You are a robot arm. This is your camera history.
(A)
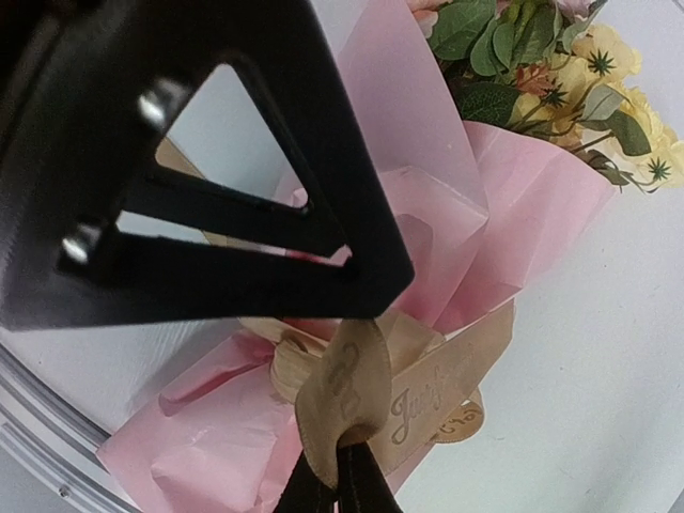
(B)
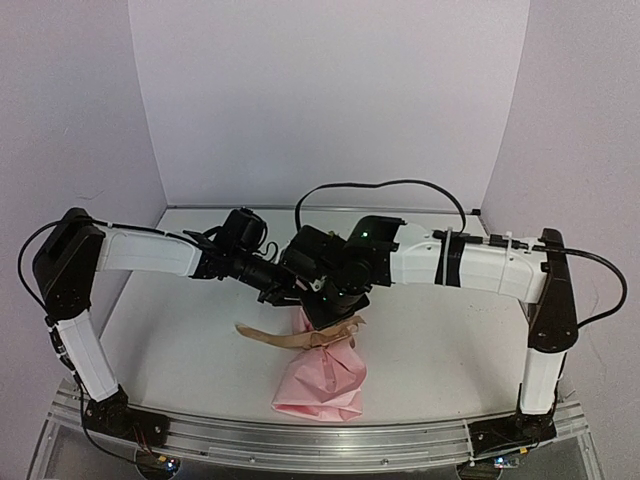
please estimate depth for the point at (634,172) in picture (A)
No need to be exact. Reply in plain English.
21 centimetres, roughly.
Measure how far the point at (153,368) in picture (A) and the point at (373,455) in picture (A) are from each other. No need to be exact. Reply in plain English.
Around 21 centimetres.
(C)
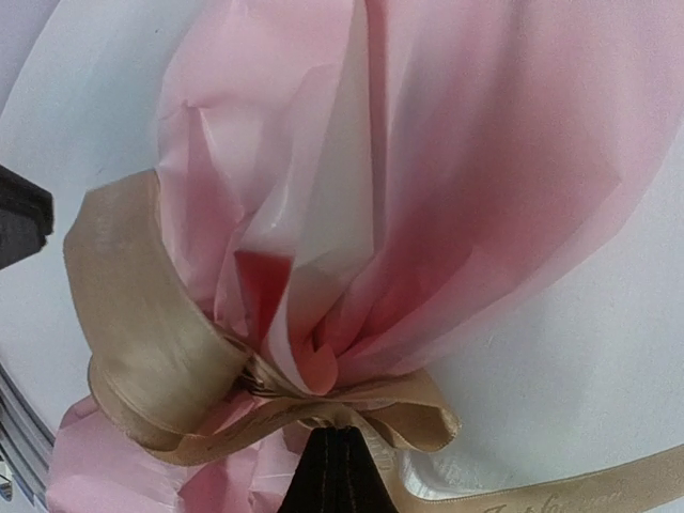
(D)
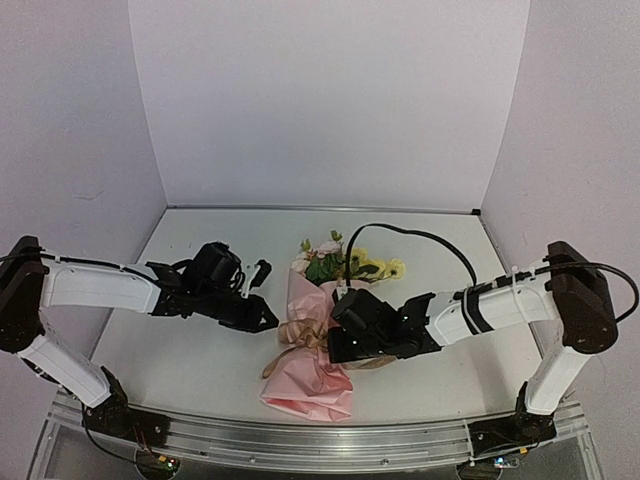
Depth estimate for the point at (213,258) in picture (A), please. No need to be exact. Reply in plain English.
Looks like 6 centimetres.
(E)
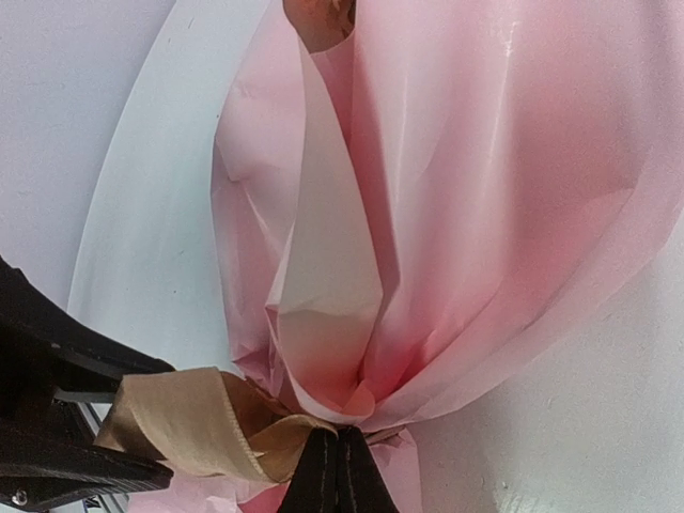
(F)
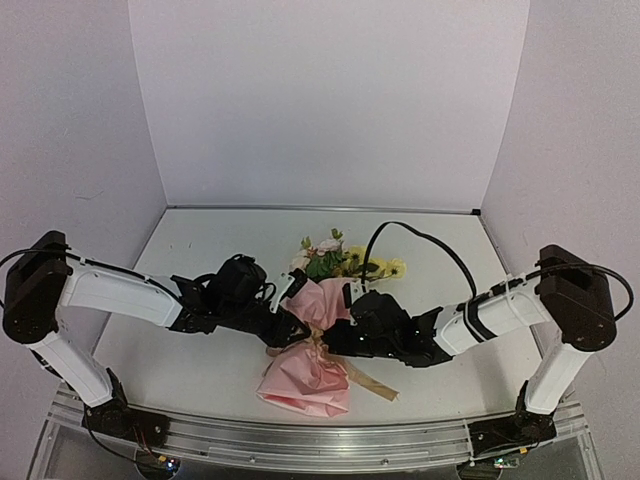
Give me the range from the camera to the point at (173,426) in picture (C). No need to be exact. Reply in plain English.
It's roughly 8 centimetres from the lens.
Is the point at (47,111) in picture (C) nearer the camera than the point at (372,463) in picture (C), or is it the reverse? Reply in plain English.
The point at (372,463) in picture (C) is closest.
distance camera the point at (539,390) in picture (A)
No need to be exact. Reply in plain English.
Around 25 centimetres.
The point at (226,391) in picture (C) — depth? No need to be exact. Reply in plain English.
The depth is 9 centimetres.
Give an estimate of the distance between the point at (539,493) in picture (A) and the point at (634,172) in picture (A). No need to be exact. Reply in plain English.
Close to 28 centimetres.
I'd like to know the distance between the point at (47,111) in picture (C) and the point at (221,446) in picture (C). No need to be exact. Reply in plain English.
Around 38 centimetres.
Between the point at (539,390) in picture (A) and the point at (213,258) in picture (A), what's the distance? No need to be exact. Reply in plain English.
About 28 centimetres.
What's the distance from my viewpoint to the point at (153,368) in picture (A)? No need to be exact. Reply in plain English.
About 23 centimetres.
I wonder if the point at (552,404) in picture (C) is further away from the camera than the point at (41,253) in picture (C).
Nope.
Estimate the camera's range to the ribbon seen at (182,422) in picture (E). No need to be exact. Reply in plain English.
8 centimetres from the camera.
